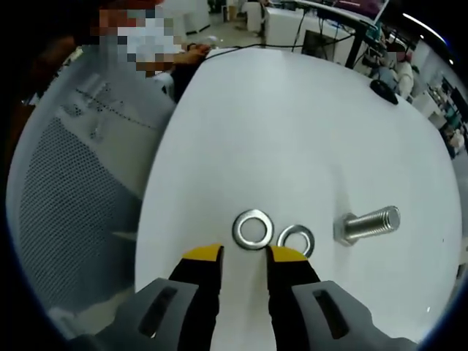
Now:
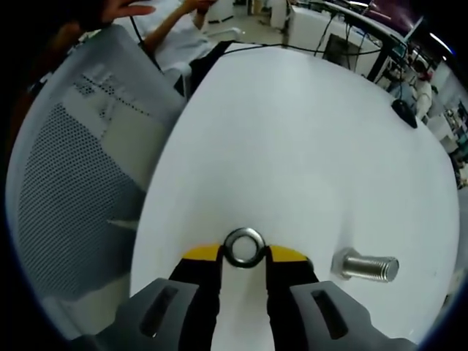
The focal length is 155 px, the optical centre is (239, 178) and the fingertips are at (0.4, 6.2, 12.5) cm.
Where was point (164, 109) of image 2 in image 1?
[155, 115]
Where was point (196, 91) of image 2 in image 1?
[183, 95]
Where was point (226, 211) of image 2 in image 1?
[225, 203]
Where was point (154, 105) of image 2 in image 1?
[146, 113]
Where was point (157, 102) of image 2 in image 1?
[148, 109]
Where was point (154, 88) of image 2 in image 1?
[145, 96]
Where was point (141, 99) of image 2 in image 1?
[133, 108]
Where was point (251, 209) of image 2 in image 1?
[250, 195]
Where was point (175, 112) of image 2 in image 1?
[166, 117]
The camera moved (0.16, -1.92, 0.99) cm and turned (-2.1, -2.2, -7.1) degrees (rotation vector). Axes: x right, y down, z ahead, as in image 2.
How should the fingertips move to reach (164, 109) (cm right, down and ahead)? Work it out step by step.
Match in image 1: (155, 115)
Lens distortion: too large to triangulate
Depth by eye ≈ 17.5 cm
Right of the camera ≈ -10.1 cm
Down from the camera ≈ -9.3 cm
From the fingertips = (right, down, depth) - fingertips = (-10.1, -9.3, 17.5) - (0.4, 6.2, 12.5) = (-10.5, -15.5, 5.0) cm
Between the fingers? no
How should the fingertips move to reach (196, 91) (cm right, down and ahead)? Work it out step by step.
Match in image 1: (183, 95)
Lens distortion: too large to triangulate
Depth by eye ≈ 19.5 cm
Right of the camera ≈ -6.3 cm
Down from the camera ≈ -12.7 cm
From the fingertips = (right, down, depth) - fingertips = (-6.3, -12.7, 19.5) - (0.4, 6.2, 12.5) = (-6.7, -18.9, 7.0) cm
Between the fingers? no
